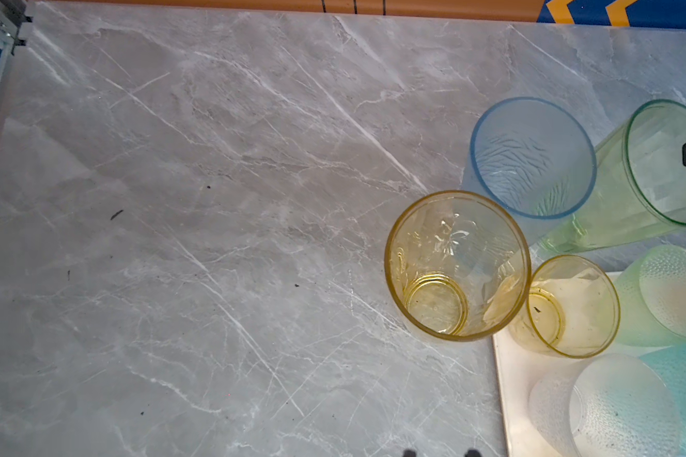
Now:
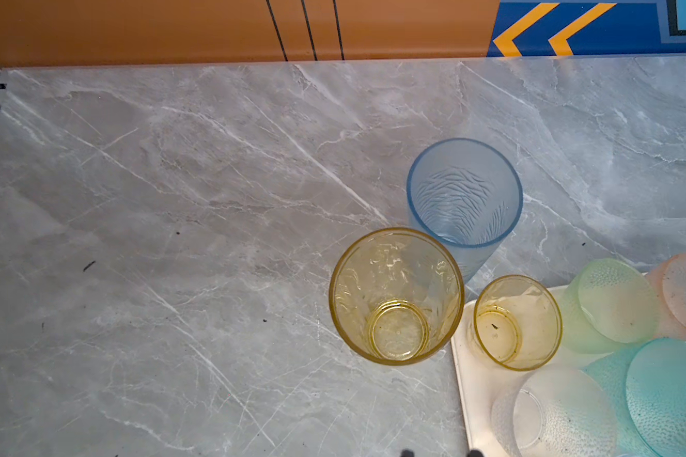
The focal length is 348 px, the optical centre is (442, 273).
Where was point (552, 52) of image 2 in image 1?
[608, 21]
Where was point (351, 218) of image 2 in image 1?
[389, 184]
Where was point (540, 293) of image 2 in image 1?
[596, 276]
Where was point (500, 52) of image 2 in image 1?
[552, 18]
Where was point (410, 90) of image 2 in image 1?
[455, 52]
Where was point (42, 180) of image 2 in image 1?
[69, 121]
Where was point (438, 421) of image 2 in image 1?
[473, 404]
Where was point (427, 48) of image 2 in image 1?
[475, 8]
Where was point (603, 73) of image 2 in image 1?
[662, 48]
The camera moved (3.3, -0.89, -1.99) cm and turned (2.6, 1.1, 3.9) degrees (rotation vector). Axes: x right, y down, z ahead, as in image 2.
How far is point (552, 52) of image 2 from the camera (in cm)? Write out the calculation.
In image 1: (608, 21)
Lens distortion: small, but non-square pixels can throw off triangulation
Depth ≈ 51.9 cm
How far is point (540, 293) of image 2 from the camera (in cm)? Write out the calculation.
In image 1: (596, 276)
Lens distortion: small
Corrected for the turn = (596, 276) rotated by (-2.6, -1.1, -3.9) degrees = (589, 282)
Disparity in x = 589 - 540 = 49 px
Pixels from centre = 589 - 442 = 147 px
Depth = (focal length × move right - pixels from centre × move ahead) / disparity = (348 × 3.3 - 147 × (-1.99)) / 49 = (1148.4 - (-292.53)) / 49 = 1440.93 / 49 = 29.4 cm
